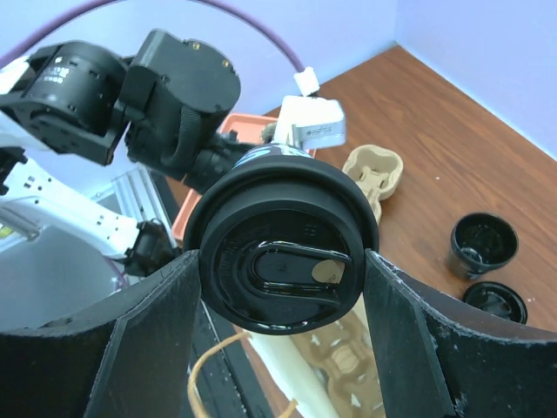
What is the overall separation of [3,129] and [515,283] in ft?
2.342

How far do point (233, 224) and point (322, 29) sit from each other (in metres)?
0.810

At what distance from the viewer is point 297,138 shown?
0.271 metres

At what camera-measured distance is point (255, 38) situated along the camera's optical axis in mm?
738

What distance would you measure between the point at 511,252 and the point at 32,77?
599 millimetres

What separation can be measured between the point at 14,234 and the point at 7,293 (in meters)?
0.153

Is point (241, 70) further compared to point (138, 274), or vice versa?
point (241, 70)

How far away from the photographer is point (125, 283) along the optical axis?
26.68 inches

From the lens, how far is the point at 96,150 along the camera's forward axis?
0.263 meters

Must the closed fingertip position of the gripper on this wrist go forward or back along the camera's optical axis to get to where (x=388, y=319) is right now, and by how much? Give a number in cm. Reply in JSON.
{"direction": "back", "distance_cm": 4.8}

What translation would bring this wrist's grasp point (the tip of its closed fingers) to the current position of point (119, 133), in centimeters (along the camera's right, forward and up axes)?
(-12.7, 11.3, 8.0)

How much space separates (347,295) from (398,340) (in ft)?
0.165

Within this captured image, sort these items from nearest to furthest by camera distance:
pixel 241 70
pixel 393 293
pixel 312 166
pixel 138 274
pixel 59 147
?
1. pixel 393 293
2. pixel 312 166
3. pixel 59 147
4. pixel 138 274
5. pixel 241 70

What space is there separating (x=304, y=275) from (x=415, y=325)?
0.069 meters

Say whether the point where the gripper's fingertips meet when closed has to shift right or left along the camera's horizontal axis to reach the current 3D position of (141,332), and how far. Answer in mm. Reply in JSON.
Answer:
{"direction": "left", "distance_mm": 32}

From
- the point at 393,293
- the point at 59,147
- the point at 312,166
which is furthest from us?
the point at 59,147

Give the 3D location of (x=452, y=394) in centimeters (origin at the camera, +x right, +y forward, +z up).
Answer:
(3.3, 6.6, -3.5)

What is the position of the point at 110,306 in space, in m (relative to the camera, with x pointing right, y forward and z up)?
(-0.044, 0.085, -0.023)

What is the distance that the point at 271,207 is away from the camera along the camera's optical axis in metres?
0.129

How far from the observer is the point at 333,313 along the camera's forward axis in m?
0.148

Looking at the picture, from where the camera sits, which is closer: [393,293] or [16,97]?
[393,293]

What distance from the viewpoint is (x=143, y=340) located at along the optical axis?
7.9 cm

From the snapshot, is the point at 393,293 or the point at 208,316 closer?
the point at 393,293

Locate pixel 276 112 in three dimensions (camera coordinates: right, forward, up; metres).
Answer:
(-0.023, 0.871, 0.258)

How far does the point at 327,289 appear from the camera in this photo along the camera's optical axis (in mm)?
148

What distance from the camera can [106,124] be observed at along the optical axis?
0.259 m

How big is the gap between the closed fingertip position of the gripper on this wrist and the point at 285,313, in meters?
0.027
